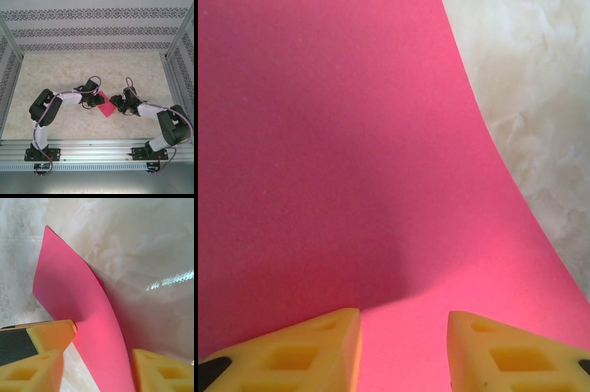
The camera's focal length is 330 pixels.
What do the fingertips have to move, sideways, up/down and forward/back, to reach the paper at (348,151) (cm)? -> Approximately 1.4 centimeters left, 4.8 centimeters up and 0.8 centimeters forward.
